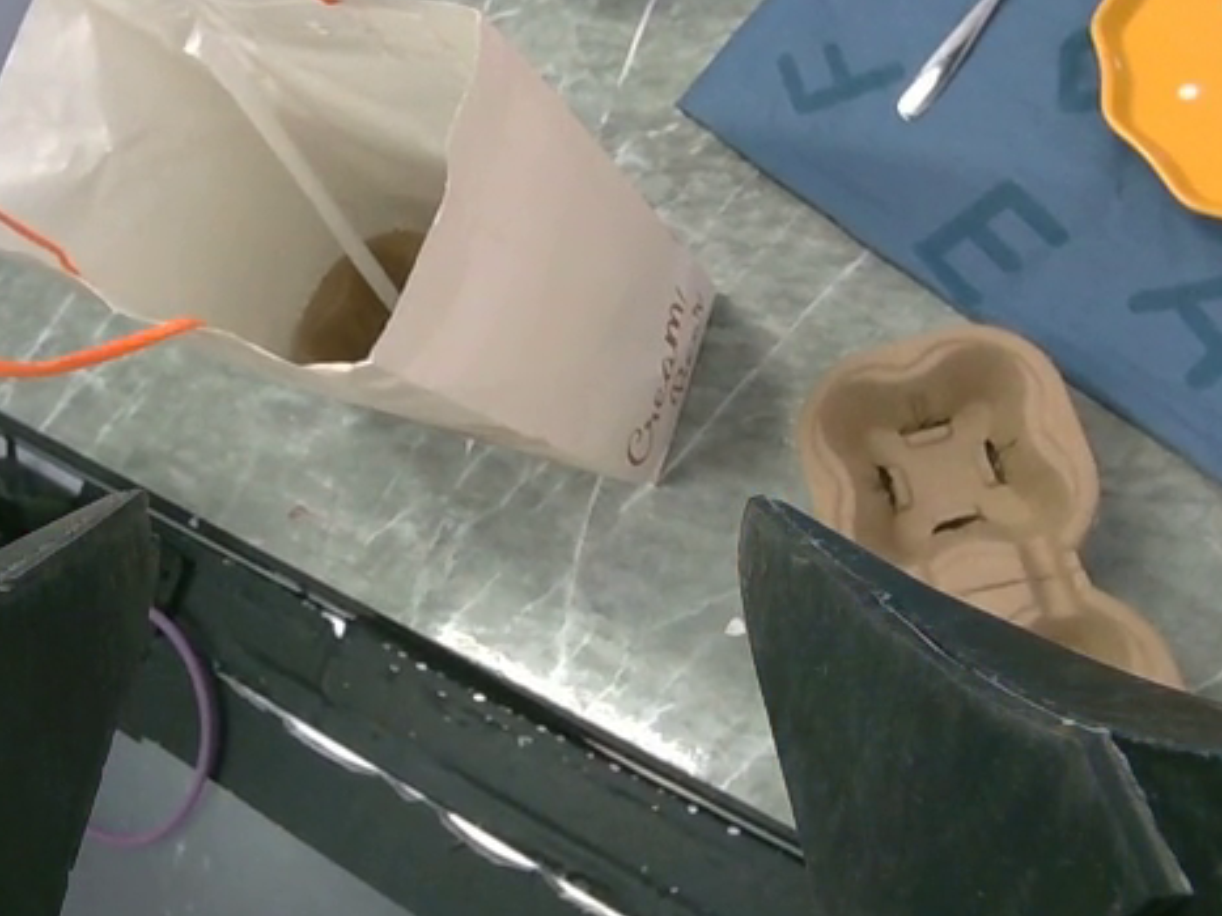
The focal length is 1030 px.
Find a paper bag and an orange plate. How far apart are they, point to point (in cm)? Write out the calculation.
Paper bag: pixel (171, 140), depth: about 46.4 cm
Orange plate: pixel (1194, 30), depth: about 45.9 cm
Difference in the image plane: about 46.5 cm
Depth difference = 46.4 - 45.9 = 0.5 cm
Straight-line distance = sqrt(difference in the image plane^2 + depth difference^2) = sqrt(46.5^2 + 0.5^2) = 46.5 cm
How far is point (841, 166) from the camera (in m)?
0.52
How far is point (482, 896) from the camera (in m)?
0.51
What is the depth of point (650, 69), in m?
0.59
